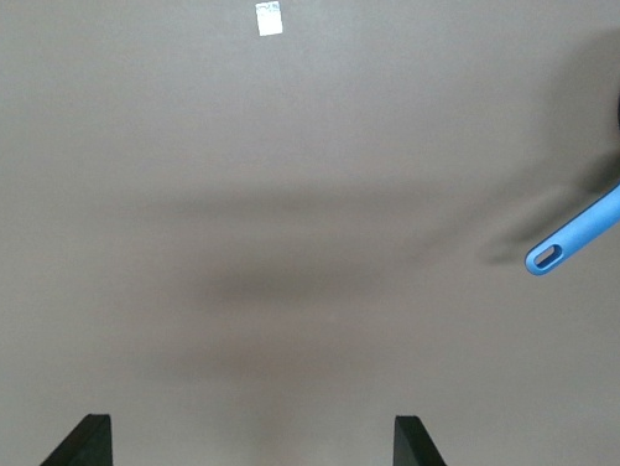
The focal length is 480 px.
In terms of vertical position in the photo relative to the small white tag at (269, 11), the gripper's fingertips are further down.
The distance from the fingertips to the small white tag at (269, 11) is 44 cm.
